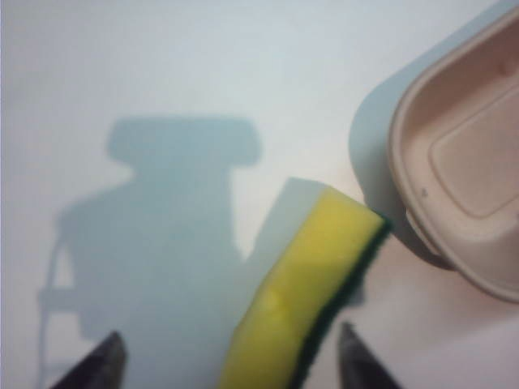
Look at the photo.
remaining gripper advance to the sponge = 6.6 centimetres
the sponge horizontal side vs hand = right
